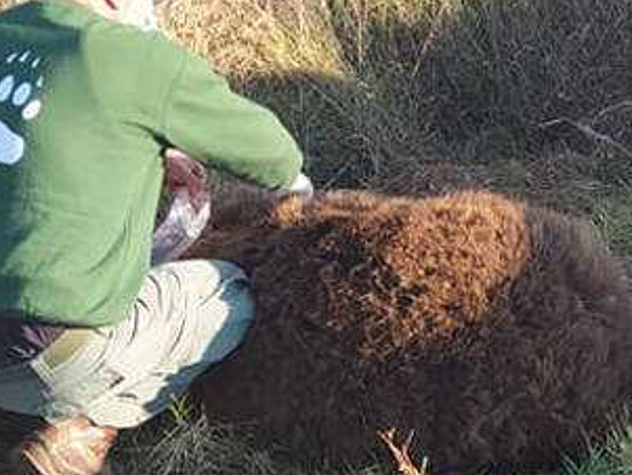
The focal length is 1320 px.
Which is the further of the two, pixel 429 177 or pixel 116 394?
pixel 429 177

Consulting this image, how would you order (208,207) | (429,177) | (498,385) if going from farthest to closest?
(429,177) > (208,207) > (498,385)

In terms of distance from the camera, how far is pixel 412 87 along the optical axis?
20.8 feet

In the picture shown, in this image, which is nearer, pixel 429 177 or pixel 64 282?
pixel 64 282

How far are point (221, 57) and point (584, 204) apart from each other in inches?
71.1

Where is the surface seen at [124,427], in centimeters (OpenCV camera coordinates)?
(-55, 55, 391)

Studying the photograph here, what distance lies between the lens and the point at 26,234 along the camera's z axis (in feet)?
11.3

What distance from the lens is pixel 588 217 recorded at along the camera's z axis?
5.28 m

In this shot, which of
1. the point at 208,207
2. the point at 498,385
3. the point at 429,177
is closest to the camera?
the point at 498,385

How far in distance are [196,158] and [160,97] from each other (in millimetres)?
246

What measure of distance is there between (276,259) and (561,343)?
86cm

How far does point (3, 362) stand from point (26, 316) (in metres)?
0.21

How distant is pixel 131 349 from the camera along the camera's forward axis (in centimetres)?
367

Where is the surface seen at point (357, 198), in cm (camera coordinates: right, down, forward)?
(13, -12, 397)

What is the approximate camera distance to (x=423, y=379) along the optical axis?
11.4ft

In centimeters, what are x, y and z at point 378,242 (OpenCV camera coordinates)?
(17, 1, 360)

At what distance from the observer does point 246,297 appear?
3.78 meters

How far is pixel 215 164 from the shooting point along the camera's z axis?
3713mm

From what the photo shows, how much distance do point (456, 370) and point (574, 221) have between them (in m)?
0.63

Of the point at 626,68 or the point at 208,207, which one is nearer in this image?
the point at 208,207

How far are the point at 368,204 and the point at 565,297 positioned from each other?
698 millimetres

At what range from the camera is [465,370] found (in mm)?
3438

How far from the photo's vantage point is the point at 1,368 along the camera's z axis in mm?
3635
